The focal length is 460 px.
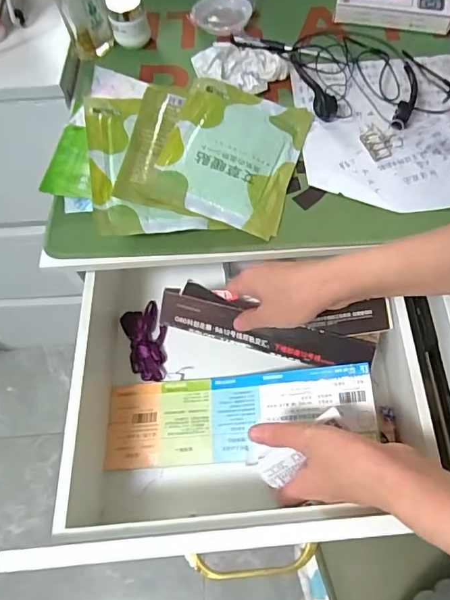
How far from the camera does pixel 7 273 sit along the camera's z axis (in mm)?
853

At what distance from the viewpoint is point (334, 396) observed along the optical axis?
0.42m

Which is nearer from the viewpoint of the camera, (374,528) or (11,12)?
(374,528)

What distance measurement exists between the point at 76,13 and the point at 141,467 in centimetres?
46.4

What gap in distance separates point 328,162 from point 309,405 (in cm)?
23.0

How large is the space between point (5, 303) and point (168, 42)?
0.64m

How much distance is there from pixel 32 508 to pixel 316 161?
3.244 feet

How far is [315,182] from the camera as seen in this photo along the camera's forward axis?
424 mm

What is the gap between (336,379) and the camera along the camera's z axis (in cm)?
41.7

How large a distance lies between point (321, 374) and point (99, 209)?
0.24m

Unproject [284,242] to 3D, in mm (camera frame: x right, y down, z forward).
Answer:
(54, -52, 403)

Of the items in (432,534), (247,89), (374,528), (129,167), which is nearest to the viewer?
(432,534)

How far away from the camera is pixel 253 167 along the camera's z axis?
1.392ft

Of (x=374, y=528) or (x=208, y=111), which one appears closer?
(x=374, y=528)

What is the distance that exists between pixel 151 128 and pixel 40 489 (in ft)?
3.06

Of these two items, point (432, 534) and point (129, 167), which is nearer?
point (432, 534)

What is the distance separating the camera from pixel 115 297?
0.51m

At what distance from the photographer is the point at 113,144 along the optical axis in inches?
16.85

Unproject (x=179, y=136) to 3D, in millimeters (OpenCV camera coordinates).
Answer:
(-41, -155, 427)

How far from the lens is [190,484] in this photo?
0.44 metres

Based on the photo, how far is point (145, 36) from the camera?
51.8 cm

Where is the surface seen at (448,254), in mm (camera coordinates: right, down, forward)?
(154, -32, 299)

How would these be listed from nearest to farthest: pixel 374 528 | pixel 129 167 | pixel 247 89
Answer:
pixel 374 528 < pixel 129 167 < pixel 247 89
